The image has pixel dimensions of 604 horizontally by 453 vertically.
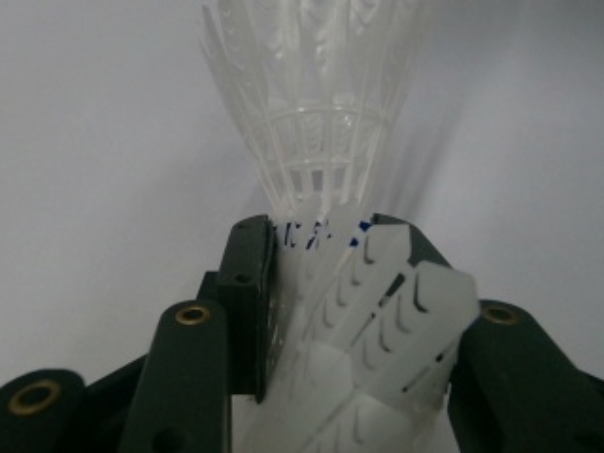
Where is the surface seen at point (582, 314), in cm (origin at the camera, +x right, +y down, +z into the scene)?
(7.8, 2.5, 11.9)

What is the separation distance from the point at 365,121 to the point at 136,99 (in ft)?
0.450

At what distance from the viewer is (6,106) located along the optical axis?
0.677 ft

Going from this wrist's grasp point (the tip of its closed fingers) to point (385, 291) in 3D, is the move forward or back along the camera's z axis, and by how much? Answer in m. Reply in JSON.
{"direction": "back", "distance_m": 0.036}

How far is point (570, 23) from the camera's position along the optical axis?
0.604 feet

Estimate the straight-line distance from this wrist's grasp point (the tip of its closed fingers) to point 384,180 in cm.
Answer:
5.3

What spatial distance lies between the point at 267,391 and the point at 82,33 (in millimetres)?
248

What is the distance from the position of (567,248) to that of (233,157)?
0.121 metres

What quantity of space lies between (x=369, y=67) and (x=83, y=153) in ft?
0.454

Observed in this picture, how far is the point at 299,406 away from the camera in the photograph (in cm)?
7.4

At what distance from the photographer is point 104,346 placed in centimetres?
13.0

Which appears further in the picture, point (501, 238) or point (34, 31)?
point (34, 31)

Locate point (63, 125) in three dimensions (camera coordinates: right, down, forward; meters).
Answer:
(-0.116, -0.049, 0.192)

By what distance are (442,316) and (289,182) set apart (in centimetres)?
5.2

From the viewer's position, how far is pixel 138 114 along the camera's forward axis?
0.622 feet

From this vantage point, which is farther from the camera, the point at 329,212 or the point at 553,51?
the point at 553,51

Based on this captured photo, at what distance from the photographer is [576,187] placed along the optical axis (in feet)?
0.461

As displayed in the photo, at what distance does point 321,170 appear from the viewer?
106 millimetres

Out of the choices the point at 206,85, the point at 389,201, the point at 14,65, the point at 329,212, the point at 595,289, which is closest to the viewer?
the point at 329,212

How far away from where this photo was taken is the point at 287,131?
0.106 meters

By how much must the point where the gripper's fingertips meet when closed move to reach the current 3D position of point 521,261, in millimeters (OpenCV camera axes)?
(64, 3, 15)

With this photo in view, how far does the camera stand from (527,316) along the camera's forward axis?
0.245 ft

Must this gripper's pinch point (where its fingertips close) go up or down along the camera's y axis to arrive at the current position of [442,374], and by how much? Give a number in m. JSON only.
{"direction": "down", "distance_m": 0.018}

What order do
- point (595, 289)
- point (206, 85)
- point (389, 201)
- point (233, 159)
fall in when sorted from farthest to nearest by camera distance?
point (206, 85), point (233, 159), point (389, 201), point (595, 289)

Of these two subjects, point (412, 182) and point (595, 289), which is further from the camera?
point (412, 182)

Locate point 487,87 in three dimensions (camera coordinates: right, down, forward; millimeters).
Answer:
(75, -56, 170)

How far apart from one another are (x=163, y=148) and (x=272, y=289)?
0.111 m
